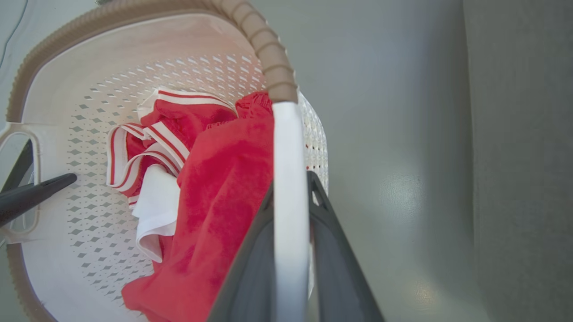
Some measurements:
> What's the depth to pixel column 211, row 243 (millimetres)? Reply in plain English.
125 mm, roughly.
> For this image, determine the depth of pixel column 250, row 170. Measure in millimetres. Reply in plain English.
Depth: 138 mm.
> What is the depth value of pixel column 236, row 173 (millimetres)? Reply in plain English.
I'd estimate 136 mm.
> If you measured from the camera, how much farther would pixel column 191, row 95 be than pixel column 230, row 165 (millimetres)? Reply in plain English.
By about 56 mm.
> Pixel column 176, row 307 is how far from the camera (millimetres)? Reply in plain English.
Approximately 122 mm.
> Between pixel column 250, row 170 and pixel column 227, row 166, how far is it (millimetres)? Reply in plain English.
It comes to 17 mm.
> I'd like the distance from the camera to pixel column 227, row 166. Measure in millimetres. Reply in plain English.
About 144 mm.
